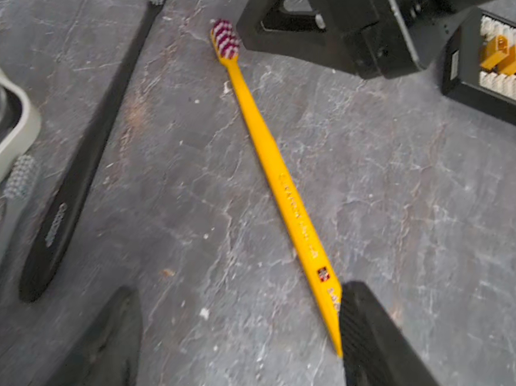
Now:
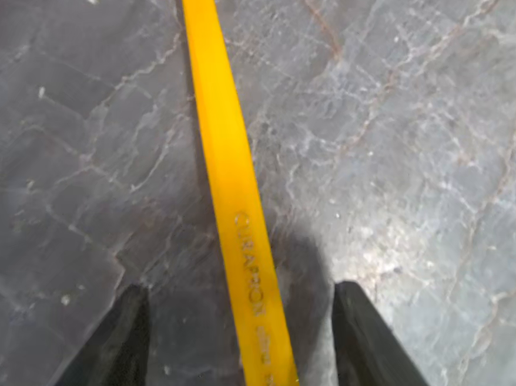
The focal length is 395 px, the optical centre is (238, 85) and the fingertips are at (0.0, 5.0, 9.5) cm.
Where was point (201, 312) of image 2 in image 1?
[271, 232]
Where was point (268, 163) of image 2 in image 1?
[287, 160]
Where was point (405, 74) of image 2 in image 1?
[337, 114]
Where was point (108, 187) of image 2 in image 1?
[217, 180]
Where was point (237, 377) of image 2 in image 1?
[293, 260]
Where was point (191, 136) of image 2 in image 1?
[251, 152]
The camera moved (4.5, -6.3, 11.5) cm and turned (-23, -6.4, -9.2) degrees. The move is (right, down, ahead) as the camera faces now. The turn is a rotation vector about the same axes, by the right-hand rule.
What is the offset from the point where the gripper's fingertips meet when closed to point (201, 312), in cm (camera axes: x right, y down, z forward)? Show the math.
Same point in image 1: (271, 232)
Lens distortion: small
With the camera's turn undone = (271, 232) rotated by (23, 6.4, 9.2) degrees = (302, 75)
Disparity in y = 75 - 312 = -237 px
Pixels from centre = 75 - 85 = -10 px
Depth = (focal length * move down - pixels from centre * move ahead) / disparity = (395 * (-6.3) - (-10) * 11.5) / (-237) = (-2488.5 - (-115)) / (-237) = -2373.5 / (-237) = 10.0 cm
Right of the camera ~ -0.9 cm
Down from the camera ~ 5.4 cm
From the fingertips = (right, down, depth) - fingertips = (-0.9, 5.4, 10.0) - (0.0, 5.0, 9.5) = (-0.9, 0.4, 0.5) cm
Between the fingers? yes
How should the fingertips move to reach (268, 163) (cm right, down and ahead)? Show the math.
Same point in image 1: (287, 160)
Lens distortion: small
With the camera's turn undone = (287, 160) rotated by (23, 6.4, 9.2) degrees = (333, 10)
Disparity in y = 10 - 163 = -153 px
Pixels from centre = 10 - 85 = -75 px
Depth = (focal length * move down - pixels from centre * move ahead) / disparity = (395 * (-6.3) - (-75) * 11.5) / (-153) = (-2488.5 - (-862.5)) / (-153) = -1626 / (-153) = 10.6 cm
Right of the camera = (x - centre x) * depth / focal length = (268 - 238) * 10.6 / 395 = 0.8 cm
Down from the camera = (y - centre y) * depth / focal length = (163 - 85) * 10.6 / 395 = 2.1 cm
From the fingertips = (right, down, depth) - fingertips = (0.8, 2.1, 10.6) - (0.0, 5.0, 9.5) = (0.8, -2.9, 1.1) cm
Between the fingers? no
